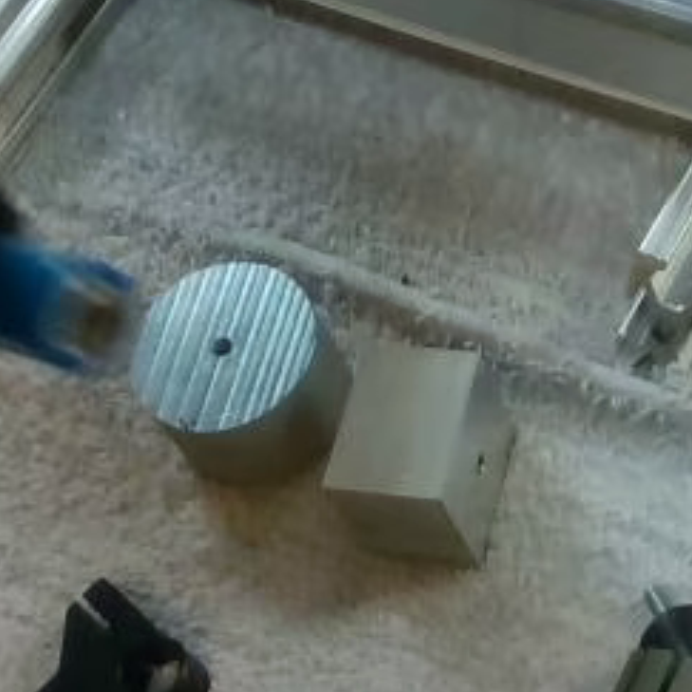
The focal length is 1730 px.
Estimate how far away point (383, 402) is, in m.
0.41
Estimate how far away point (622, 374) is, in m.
0.44
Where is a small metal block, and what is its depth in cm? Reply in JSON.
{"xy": [414, 476], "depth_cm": 39.4}
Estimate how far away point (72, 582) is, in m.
0.45
